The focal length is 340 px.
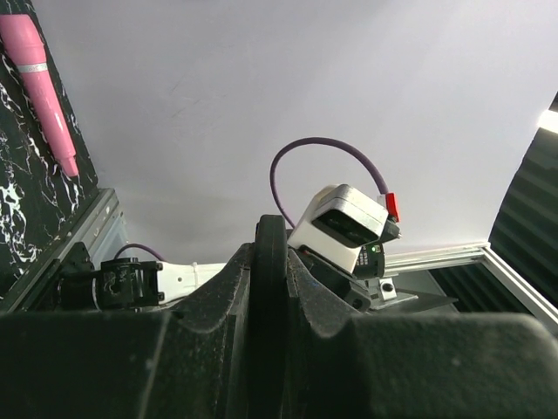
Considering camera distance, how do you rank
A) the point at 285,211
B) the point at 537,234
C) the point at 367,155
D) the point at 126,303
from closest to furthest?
the point at 126,303
the point at 367,155
the point at 285,211
the point at 537,234

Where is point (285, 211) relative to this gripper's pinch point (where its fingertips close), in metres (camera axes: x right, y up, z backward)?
(0.032, 0.020, -0.664)

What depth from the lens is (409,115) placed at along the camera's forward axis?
0.695 metres

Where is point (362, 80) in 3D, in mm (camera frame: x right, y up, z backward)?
(171, 251, -650)

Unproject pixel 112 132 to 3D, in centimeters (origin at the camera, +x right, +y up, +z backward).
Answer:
(-31.9, 15.9, -67.4)

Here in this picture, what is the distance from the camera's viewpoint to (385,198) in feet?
0.829

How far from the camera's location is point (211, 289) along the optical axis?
9.3 cm

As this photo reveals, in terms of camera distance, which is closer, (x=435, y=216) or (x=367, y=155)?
(x=367, y=155)

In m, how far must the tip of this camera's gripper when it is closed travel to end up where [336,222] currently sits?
0.108

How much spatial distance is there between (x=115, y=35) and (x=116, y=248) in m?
0.423

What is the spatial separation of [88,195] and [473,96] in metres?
0.788

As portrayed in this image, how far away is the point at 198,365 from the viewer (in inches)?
1.90

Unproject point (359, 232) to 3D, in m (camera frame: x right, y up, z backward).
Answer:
(0.061, -0.014, -0.241)

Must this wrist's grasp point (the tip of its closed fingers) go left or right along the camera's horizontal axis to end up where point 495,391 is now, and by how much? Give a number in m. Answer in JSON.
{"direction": "right", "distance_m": 0.021}

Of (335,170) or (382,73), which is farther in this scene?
(335,170)

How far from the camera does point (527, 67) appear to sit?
65.8 centimetres

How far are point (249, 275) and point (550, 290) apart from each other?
9.152ft

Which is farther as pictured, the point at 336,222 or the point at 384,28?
the point at 384,28

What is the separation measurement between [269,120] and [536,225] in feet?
7.749

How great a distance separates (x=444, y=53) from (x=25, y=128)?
0.713 meters

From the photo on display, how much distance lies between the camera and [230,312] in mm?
77

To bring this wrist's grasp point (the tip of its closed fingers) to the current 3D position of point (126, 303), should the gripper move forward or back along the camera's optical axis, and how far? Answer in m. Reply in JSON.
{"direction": "forward", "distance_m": 0.334}

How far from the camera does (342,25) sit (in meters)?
0.596

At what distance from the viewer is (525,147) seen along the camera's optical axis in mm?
762

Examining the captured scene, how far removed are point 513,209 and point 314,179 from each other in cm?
230.9

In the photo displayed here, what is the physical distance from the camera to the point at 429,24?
600mm

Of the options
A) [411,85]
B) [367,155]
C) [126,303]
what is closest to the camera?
[126,303]
